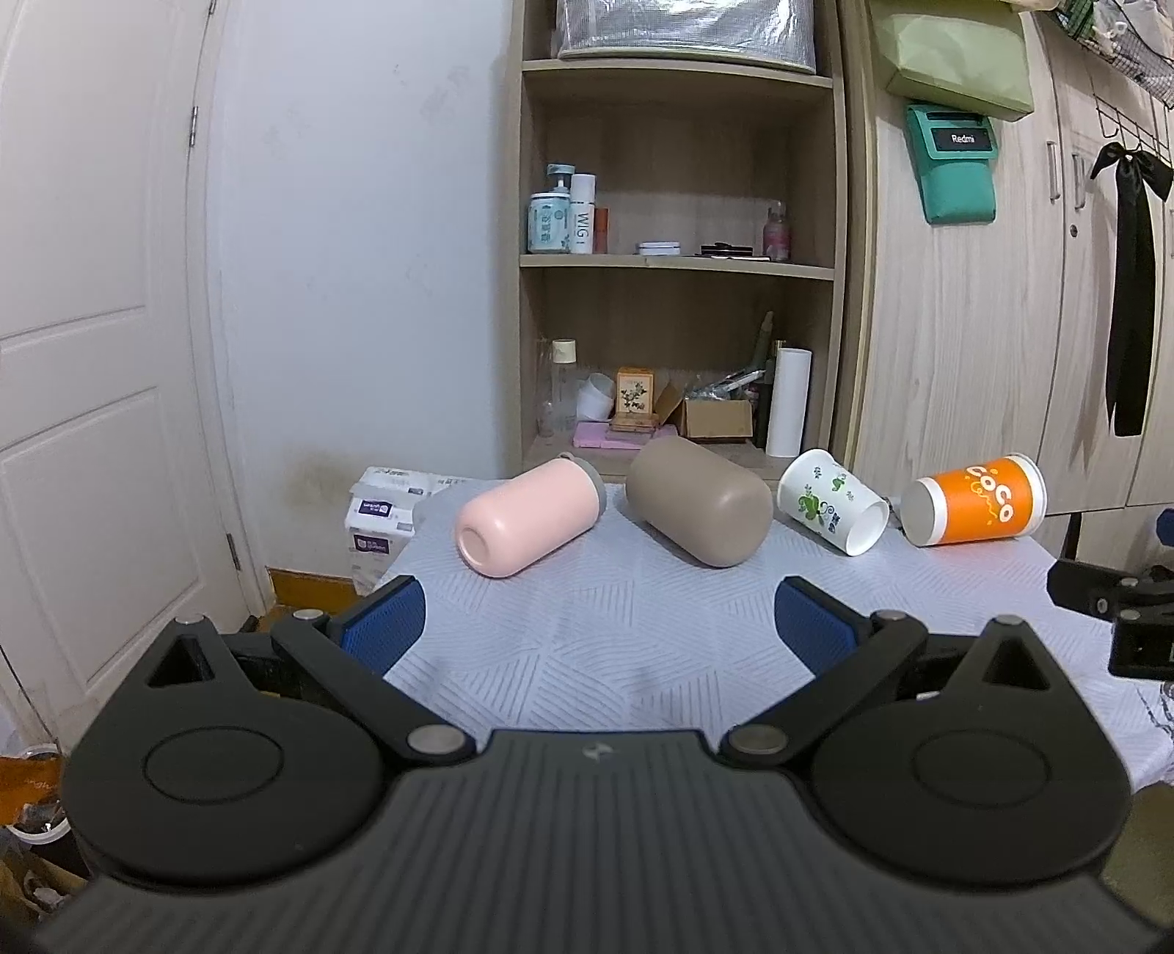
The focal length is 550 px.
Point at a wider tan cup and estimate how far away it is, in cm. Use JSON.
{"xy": [698, 498], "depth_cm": 38.9}
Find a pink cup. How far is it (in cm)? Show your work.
Position in the image: (507, 528)
Endpoints: (509, 480), (551, 551)
Span in pixels = √((551 - 509)² + (551 - 480)²) = 82 px
True span ≈ 6.1 cm
Distance = focal length · true span / span in pixels = 550 · 6.1 / 82 = 40.9 cm
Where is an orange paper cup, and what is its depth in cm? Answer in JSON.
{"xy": [996, 498], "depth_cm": 39.5}
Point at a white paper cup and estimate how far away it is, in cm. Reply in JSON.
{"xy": [825, 498], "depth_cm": 41.9}
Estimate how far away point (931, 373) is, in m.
0.701
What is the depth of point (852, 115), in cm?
63.2
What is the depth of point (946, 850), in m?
0.036
